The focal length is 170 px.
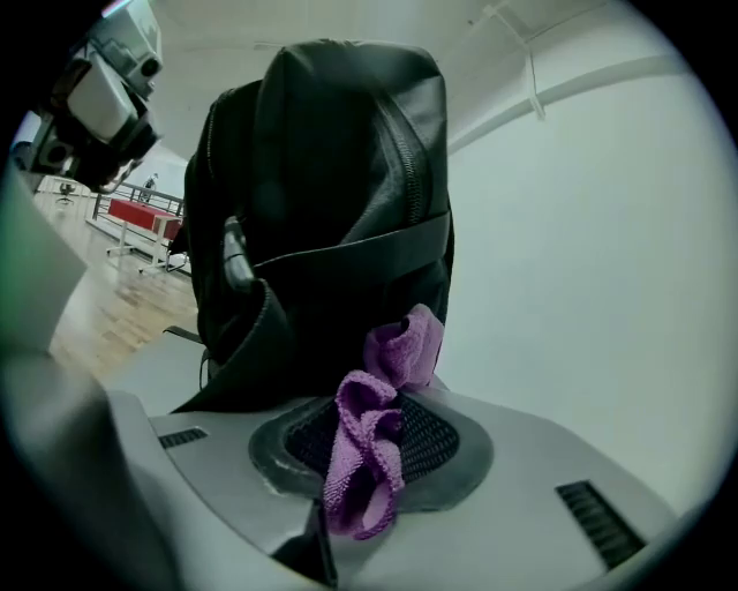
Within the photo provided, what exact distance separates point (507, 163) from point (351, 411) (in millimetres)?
1011

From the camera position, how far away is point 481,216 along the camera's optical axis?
0.649 meters

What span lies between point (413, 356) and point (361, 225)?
77mm

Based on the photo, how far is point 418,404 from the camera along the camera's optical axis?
0.245 feet

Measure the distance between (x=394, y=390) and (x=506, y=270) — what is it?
0.597m

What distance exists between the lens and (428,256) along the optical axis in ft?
0.325

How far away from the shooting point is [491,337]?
0.471 meters

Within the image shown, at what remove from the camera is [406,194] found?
0.080 meters

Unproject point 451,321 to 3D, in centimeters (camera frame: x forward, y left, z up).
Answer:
(64.8, -30.7, -9.7)

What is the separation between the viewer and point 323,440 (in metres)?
0.074

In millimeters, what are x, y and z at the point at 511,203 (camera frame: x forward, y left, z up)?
(512, -524, 354)

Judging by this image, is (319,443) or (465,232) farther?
(465,232)

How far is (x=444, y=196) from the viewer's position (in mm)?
91

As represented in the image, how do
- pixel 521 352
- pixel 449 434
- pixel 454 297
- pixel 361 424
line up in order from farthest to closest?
1. pixel 454 297
2. pixel 521 352
3. pixel 361 424
4. pixel 449 434

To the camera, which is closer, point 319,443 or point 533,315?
point 319,443

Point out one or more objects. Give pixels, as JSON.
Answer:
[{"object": "backpack", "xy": [334, 185]}, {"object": "cloth", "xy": [369, 450]}]

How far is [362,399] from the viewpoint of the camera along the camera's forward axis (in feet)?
0.289
